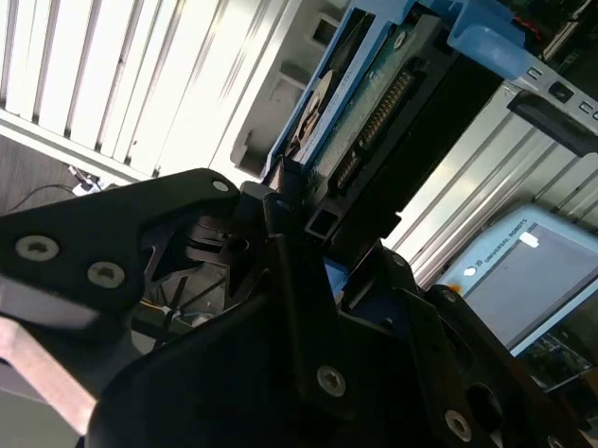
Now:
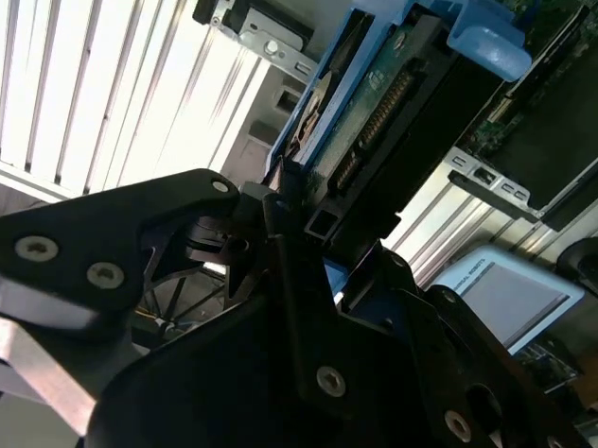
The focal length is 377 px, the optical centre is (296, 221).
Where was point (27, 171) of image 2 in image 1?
[35, 123]
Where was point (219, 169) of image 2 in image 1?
[243, 120]
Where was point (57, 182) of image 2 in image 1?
[66, 136]
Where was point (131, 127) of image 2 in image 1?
[150, 71]
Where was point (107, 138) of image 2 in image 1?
[122, 84]
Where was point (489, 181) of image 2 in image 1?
[565, 99]
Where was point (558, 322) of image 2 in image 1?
[571, 313]
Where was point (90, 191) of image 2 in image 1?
[101, 148]
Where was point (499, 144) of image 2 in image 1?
hidden
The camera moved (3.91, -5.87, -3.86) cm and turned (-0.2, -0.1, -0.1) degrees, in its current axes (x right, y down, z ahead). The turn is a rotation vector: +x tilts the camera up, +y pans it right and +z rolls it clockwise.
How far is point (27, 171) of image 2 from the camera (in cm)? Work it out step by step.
In image 1: (35, 123)
Lens distortion: small
With the camera's turn undone = (35, 123) rotated by (0.2, 0.1, 0.1) degrees = (36, 121)
Parallax in y = 121 - 171 = -50 px
Pixels from centre = 121 - 221 = -100 px
Depth = (focal length * move down - pixels from centre * move ahead) / parallax = (377 * (-5.87) - (-100) * (-3.86)) / (-50) = (-2212.99 - 386) / (-50) = -2598.99 / (-50) = 52.0 cm
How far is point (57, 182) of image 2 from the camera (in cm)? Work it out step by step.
In image 1: (66, 136)
Lens distortion: small
With the camera's turn undone = (66, 136) rotated by (0.2, 0.1, 0.1) degrees = (67, 134)
Parallax in y = 134 - 182 = -48 px
Pixels from centre = 134 - 221 = -87 px
Depth = (focal length * move down - pixels from centre * move ahead) / parallax = (377 * (-5.87) - (-87) * (-3.86)) / (-48) = (-2212.99 - 335.82) / (-48) = -2548.81 / (-48) = 53.1 cm
